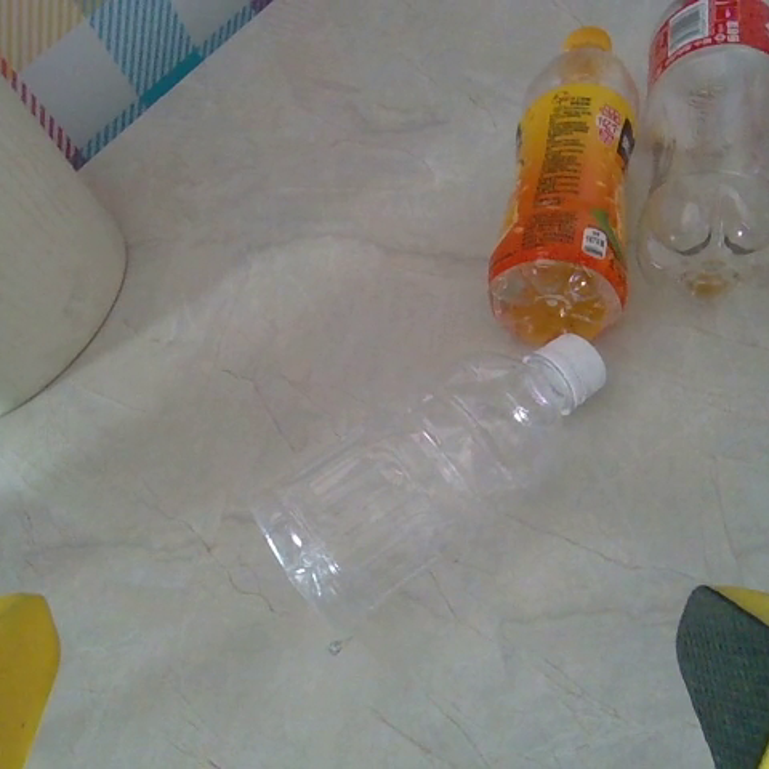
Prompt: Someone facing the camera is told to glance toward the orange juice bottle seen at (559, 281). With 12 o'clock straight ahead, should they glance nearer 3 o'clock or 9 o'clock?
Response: 9 o'clock

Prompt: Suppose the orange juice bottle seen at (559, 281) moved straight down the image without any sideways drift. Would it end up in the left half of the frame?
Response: No

